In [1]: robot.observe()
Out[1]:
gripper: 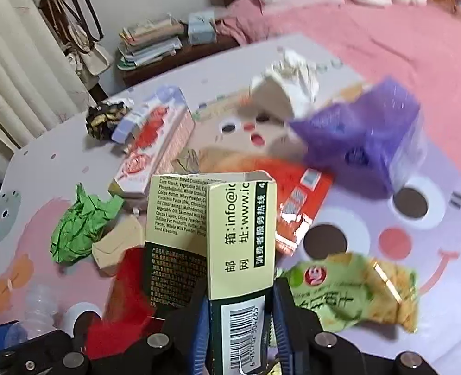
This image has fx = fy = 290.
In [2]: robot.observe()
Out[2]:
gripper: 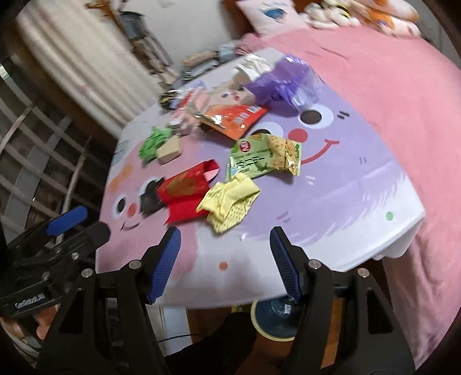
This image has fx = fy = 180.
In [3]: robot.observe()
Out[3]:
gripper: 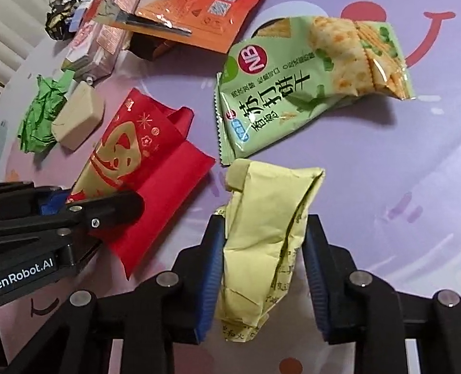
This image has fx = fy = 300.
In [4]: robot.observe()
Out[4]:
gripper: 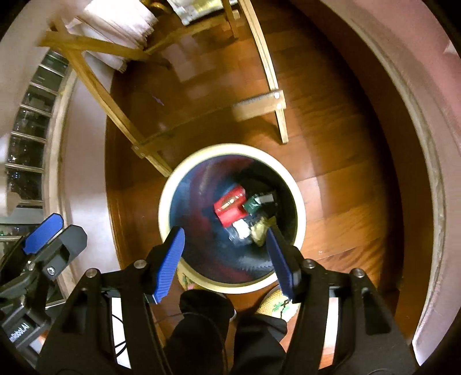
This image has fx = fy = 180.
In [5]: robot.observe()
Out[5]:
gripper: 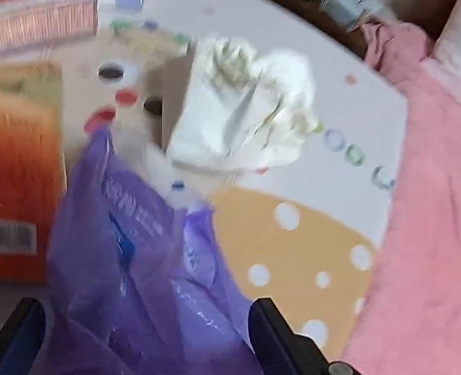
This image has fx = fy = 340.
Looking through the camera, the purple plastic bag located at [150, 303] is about 4.1 inches away.
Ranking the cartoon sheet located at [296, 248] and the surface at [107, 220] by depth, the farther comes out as the cartoon sheet located at [296, 248].
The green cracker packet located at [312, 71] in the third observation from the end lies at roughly 5.9 inches from the camera.
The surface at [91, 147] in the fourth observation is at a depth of 20.5 inches.
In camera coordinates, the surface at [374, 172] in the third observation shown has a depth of 5.5 inches.
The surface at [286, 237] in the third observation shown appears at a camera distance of 4.3 inches.
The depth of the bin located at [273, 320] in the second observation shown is 22.1 inches.
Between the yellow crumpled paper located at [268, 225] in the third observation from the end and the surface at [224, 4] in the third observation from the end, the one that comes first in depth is the yellow crumpled paper located at [268, 225] in the third observation from the end.
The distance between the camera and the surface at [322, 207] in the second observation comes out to 7.8 inches.
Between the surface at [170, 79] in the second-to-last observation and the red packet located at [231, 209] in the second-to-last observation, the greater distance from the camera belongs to the surface at [170, 79] in the second-to-last observation.
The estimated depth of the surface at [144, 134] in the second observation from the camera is 20.1 inches.
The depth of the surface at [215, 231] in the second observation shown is 9.7 inches.
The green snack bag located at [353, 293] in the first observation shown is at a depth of 7.3 inches.
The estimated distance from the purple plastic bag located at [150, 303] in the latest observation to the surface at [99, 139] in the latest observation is 3.1 inches.
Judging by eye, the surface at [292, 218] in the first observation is 8.9 inches from the camera.
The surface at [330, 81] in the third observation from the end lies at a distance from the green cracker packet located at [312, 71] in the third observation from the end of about 0.5 inches.
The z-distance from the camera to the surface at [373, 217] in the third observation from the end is 5.3 inches.
